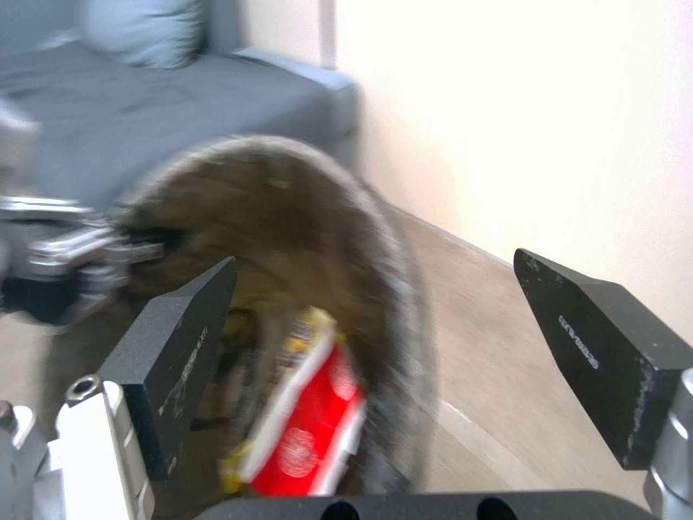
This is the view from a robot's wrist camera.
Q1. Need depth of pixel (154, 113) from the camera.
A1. That's 83.4 centimeters.

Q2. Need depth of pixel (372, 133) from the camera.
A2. That's 108.5 centimeters.

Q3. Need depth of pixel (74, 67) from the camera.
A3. That's 107.2 centimeters.

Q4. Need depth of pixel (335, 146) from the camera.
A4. That's 111.3 centimeters.

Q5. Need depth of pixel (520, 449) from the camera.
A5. That's 62.1 centimeters.

